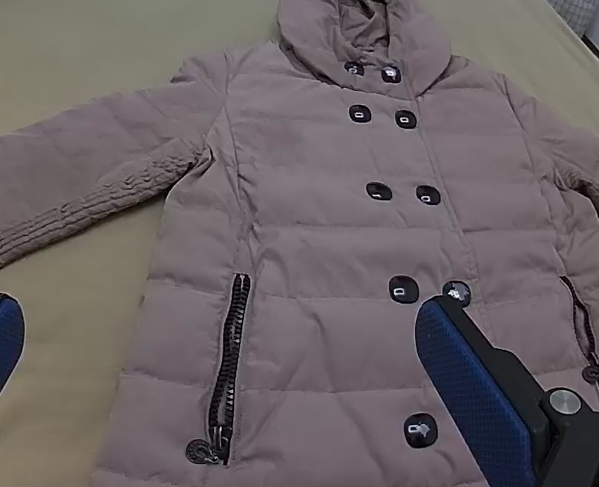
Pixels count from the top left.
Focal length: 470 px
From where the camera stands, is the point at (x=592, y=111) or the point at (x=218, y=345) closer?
point at (x=218, y=345)
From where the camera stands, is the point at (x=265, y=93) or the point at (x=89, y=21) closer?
point at (x=265, y=93)
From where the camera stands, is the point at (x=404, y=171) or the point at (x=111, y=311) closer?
point at (x=111, y=311)
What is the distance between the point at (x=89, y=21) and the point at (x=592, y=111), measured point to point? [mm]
921
